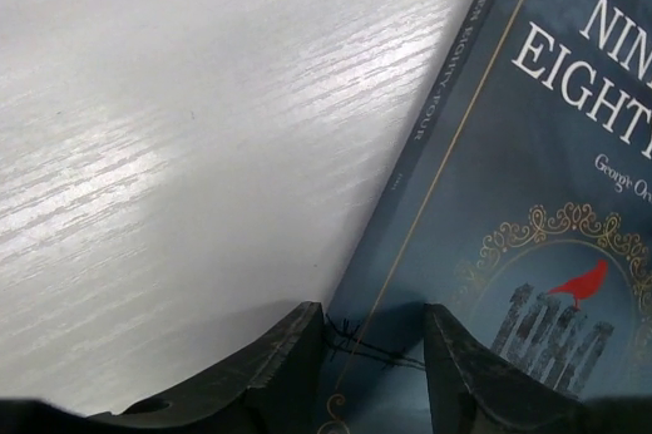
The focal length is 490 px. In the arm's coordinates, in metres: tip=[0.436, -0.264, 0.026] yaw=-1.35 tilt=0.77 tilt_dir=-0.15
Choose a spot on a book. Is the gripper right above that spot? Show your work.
Book: pixel (583, 195)
Where the gripper would land: (371, 312)
Error right in the picture ~ 0.071 m
Error up in the picture ~ 0.034 m
Picture right, in the arm's axes = (cos(yaw), sin(yaw)) = (cos(-1.35), sin(-1.35)) = (0.219, -0.976)
Picture up, in the arm's axes = (-sin(yaw), cos(yaw)) = (0.976, 0.219)
Move = error right * picture right + error up * picture up = 0.071 * (0.219, -0.976) + 0.034 * (0.976, 0.219) = (0.049, -0.062) m
Target = tip + move = (0.436, -0.264) + (0.049, -0.062) = (0.485, -0.326) m
Distance to move = sqrt(0.049**2 + (-0.062)**2) = 0.079 m
Lined up (within 0.02 m)? 0.079 >= 0.02, so no
